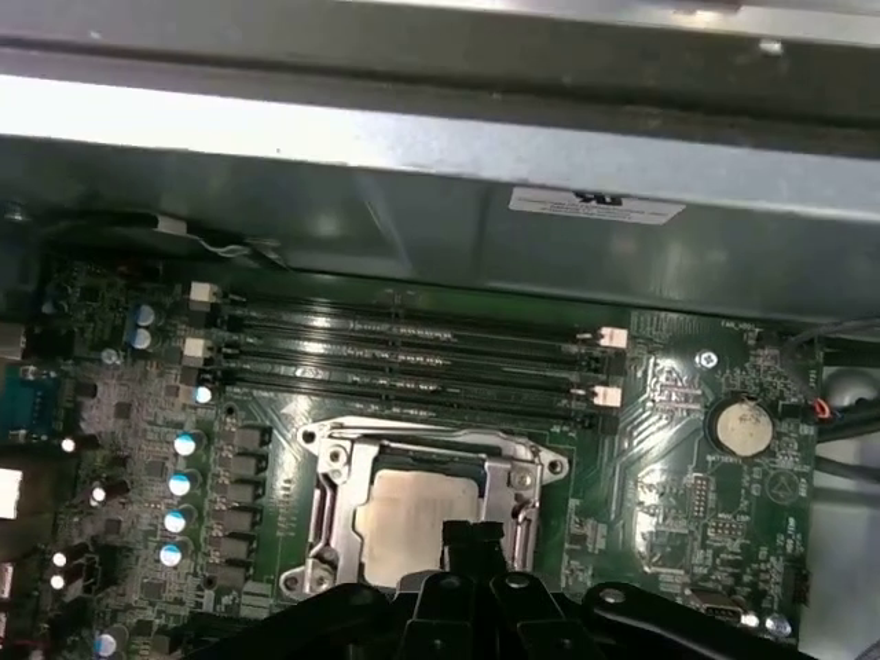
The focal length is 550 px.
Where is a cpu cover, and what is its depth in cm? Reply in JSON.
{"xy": [333, 498], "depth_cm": 20.3}
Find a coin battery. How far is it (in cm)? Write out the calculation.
Location: (743, 428)
Endpoints: (707, 426), (773, 426)
Apparent span = 773 - 707 = 66 px
True span ≈ 2.3 cm
Distance from the camera = focal length · true span / apparent span = 550 · 2.3 / 66 = 19.2 cm
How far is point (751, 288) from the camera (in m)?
0.156
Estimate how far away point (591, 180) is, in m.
0.061
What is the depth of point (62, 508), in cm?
21.0
